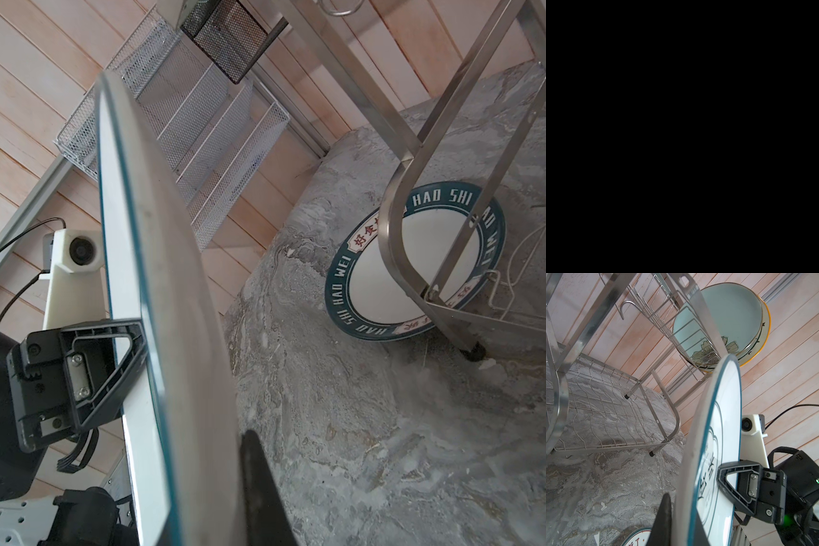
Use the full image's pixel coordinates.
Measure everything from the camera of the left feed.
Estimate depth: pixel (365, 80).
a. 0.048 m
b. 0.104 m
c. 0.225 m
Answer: c
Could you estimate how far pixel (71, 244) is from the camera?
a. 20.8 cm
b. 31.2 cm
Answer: a
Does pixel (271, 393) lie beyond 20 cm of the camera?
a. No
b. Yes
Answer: b
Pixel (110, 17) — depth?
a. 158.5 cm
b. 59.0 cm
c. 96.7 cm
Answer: b
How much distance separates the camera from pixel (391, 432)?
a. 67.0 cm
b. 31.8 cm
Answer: b
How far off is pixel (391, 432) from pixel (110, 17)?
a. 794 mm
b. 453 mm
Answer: a
